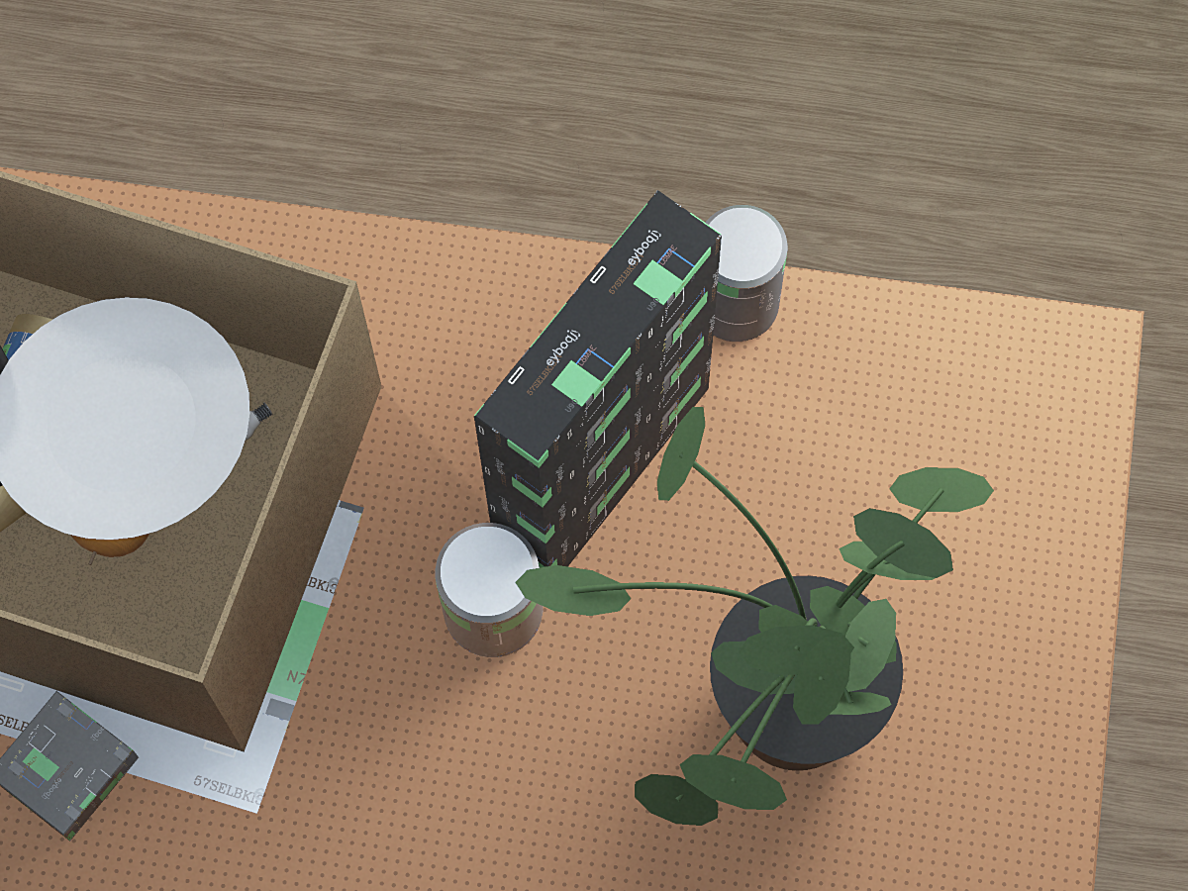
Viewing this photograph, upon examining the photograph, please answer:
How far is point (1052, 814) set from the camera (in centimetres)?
209.2

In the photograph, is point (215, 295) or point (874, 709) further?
point (215, 295)

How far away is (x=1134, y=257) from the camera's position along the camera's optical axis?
312.3 cm

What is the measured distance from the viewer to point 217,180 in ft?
10.374

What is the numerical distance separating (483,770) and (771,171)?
1.215 meters

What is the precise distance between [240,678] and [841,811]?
1.468 ft

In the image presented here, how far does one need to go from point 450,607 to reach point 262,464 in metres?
0.230

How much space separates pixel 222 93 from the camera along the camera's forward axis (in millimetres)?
3195

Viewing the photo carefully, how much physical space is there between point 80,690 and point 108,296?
1.020ft

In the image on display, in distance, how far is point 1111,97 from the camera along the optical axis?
318.3 centimetres

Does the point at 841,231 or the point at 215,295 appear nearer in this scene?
the point at 215,295

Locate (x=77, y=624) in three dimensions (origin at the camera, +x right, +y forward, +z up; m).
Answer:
(-0.385, 2.140, -0.133)

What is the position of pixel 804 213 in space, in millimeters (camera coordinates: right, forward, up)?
(230, 3143, 254)

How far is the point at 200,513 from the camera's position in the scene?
216.5cm

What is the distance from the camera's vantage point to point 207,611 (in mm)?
2142

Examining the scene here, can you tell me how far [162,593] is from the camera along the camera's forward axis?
214.6cm

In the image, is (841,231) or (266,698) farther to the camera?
(841,231)
